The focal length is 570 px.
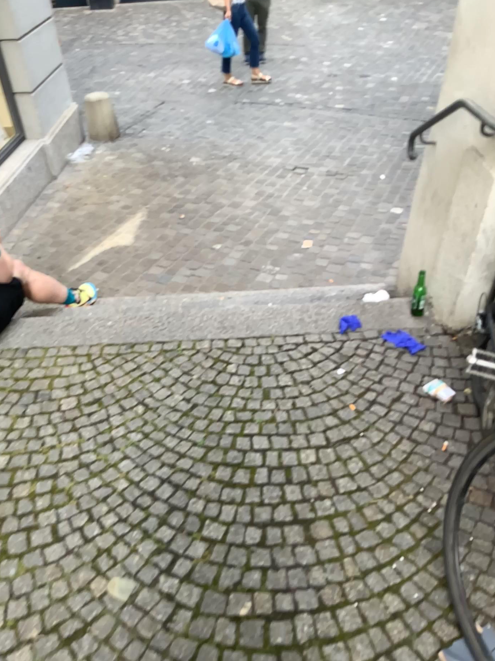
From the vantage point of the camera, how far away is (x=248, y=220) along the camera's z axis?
14.4 ft

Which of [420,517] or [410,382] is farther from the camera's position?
[410,382]

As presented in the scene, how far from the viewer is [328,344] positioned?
7.98 feet

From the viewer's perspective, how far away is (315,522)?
171 centimetres

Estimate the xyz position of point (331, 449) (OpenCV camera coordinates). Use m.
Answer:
(0.29, 0.41, 1.95)

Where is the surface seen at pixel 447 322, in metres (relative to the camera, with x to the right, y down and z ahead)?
(0.84, -0.03, 2.39)

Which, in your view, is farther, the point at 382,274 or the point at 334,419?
the point at 382,274

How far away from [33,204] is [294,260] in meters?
2.38

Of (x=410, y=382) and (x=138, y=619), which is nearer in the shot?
(x=138, y=619)

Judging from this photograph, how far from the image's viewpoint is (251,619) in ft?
4.82

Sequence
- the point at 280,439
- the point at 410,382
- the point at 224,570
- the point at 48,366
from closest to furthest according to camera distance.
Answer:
1. the point at 224,570
2. the point at 280,439
3. the point at 410,382
4. the point at 48,366

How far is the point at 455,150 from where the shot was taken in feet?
7.54

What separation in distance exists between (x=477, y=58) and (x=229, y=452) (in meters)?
1.77

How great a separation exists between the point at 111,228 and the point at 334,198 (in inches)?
71.4

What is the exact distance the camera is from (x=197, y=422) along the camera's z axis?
2.08 meters

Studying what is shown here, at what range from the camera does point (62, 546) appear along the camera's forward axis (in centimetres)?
167

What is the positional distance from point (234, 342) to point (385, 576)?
3.91 ft

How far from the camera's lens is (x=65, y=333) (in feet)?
8.41

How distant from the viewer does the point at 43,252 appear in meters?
3.98

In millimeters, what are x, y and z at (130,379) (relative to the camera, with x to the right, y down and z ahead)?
(-477, 199, 2302)

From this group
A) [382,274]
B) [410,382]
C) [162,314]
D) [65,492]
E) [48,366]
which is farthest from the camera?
[382,274]

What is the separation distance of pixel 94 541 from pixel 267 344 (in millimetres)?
1097

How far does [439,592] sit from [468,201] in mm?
1412
